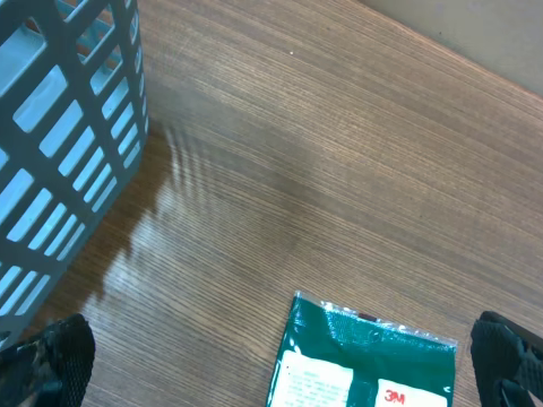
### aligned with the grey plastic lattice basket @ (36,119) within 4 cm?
No.

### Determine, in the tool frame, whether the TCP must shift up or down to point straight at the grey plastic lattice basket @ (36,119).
Up.

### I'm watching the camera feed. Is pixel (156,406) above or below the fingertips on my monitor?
Below.

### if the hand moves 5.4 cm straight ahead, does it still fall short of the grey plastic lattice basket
Yes.

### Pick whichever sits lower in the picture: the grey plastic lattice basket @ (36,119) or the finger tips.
The finger tips.

